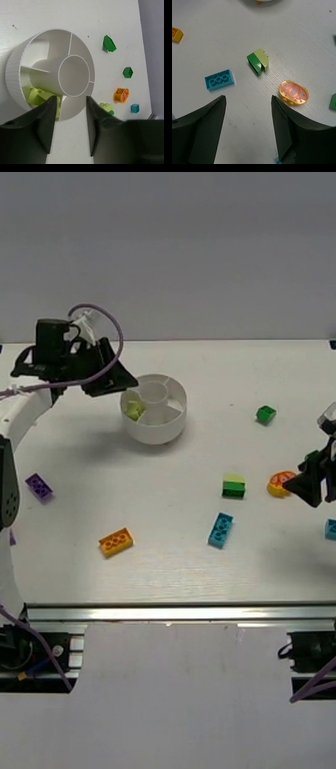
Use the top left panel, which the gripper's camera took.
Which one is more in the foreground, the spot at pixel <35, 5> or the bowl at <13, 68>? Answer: The bowl at <13, 68> is in front.
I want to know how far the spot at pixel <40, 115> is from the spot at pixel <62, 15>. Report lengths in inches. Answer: The distance is about 11.7 inches.
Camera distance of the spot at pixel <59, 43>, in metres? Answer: The camera is 0.240 metres from the spot at pixel <59, 43>.
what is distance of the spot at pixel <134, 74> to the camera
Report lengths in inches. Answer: 23.7 inches or so.
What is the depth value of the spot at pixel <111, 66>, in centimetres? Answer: Roughly 47.7 centimetres from the viewpoint.
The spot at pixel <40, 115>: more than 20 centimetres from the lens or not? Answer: No
